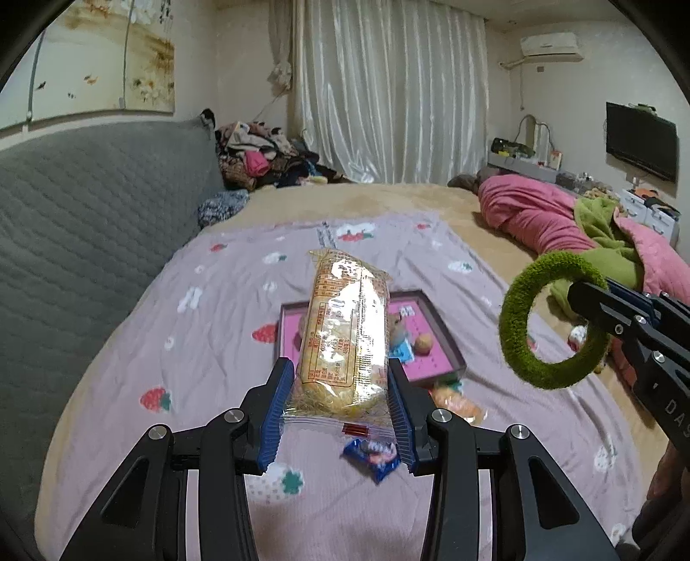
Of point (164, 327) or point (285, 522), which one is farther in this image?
point (164, 327)

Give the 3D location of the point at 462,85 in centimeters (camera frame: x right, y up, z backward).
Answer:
(135.4, 234.9, -205.4)

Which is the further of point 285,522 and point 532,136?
point 532,136

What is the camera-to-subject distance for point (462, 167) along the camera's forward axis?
264.8 centimetres

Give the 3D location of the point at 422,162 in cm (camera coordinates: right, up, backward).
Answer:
(88.7, 144.9, -253.9)

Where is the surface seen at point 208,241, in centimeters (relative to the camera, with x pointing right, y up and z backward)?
(-48.8, 20.1, -88.1)

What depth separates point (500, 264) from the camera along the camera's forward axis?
2.362ft

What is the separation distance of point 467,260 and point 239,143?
176.1 cm

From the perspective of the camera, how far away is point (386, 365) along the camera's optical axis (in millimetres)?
108

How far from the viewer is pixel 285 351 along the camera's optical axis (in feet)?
1.564

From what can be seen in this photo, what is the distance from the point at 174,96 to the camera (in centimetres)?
111.6

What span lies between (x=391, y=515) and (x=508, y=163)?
3188 mm

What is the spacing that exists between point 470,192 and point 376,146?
1243 mm

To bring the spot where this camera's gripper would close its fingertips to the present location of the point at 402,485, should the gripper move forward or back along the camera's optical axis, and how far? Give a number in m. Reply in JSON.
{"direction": "forward", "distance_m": 0.135}

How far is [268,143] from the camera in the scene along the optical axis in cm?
172.4

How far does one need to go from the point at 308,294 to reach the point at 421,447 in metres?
0.549

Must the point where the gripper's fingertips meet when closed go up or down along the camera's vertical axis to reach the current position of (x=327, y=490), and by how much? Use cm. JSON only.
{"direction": "down", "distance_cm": 20.7}

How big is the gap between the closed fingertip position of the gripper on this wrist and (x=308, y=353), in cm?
2.7

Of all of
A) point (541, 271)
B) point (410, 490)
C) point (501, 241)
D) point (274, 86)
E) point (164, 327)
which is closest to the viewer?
point (541, 271)

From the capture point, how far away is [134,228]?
670 millimetres

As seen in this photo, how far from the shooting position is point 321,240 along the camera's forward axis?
851 mm

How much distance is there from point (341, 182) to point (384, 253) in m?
1.688

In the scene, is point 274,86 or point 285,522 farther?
point 274,86

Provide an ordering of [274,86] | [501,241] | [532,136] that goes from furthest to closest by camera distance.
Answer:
[532,136] → [274,86] → [501,241]

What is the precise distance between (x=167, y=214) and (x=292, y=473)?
1034 mm

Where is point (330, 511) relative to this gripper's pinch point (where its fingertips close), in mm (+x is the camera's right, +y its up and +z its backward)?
(-13, -223, -111)

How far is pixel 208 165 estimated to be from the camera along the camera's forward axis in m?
1.296
